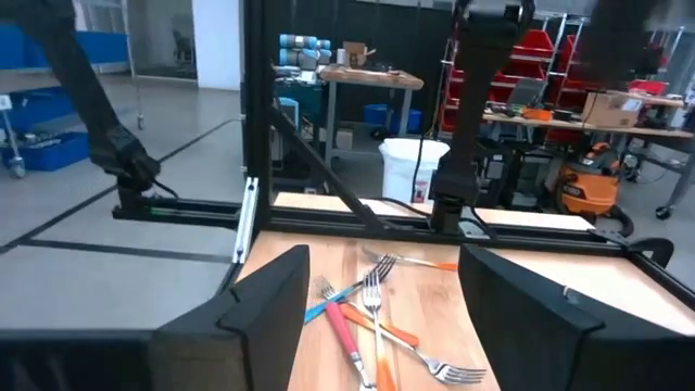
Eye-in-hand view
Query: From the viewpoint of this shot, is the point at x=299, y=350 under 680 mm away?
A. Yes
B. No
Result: A. Yes
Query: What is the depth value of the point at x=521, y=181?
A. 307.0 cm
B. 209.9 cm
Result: A. 307.0 cm
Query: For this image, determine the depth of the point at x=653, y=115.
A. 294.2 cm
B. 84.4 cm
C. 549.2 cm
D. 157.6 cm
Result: A. 294.2 cm
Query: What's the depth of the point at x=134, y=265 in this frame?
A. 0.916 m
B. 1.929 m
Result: B. 1.929 m
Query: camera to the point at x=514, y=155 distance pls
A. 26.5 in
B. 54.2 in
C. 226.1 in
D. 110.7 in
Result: D. 110.7 in
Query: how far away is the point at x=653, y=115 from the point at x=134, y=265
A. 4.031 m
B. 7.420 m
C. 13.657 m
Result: A. 4.031 m
